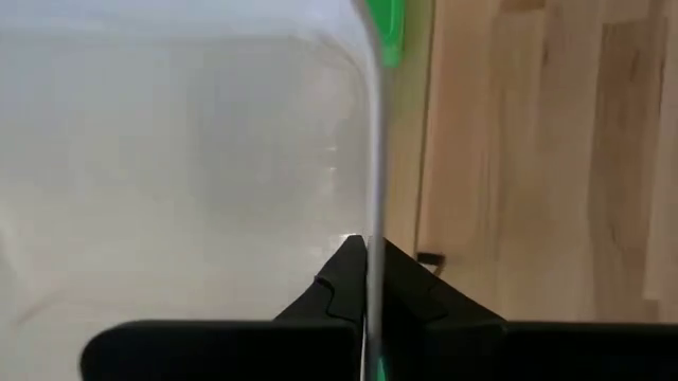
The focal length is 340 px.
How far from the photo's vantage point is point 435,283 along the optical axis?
0.239 feet

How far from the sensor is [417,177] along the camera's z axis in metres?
0.362

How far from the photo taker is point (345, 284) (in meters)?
0.072

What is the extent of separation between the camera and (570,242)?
0.993 ft

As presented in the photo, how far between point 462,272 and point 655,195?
0.169 metres

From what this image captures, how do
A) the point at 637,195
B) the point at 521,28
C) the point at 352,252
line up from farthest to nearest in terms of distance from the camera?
the point at 521,28
the point at 637,195
the point at 352,252

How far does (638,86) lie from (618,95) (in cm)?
1.5

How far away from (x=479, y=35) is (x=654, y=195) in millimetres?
208

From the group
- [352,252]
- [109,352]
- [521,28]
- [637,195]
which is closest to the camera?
[109,352]

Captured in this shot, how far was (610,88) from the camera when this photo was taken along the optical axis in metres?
0.293

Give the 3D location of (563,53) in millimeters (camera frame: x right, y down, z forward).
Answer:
(201, -128, 309)

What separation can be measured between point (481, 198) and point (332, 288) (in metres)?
0.300

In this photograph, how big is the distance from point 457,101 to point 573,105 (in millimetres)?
101

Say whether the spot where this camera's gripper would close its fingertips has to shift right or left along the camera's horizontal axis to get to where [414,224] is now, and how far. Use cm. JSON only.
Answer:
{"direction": "right", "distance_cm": 6.7}

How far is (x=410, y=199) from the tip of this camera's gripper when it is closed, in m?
0.263

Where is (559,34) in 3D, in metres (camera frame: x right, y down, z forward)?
(0.199, -0.145, 0.310)

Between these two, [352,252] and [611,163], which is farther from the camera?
[611,163]

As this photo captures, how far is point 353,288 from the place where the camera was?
70 mm

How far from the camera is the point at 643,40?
0.934 ft

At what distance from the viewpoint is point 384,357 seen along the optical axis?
3.31 inches

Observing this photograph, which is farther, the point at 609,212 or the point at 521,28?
the point at 521,28

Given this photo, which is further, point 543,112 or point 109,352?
point 543,112

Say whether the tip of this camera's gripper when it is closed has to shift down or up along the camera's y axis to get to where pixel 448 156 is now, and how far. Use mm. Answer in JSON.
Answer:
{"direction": "up", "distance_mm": 57}

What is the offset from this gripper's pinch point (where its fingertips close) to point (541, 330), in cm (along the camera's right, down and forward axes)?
(1.1, -0.5, -7.4)

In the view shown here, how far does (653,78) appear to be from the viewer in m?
0.281

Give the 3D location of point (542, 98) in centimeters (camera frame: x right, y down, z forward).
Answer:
(18.6, -8.8, 31.5)

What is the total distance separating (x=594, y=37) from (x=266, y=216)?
32.3 cm
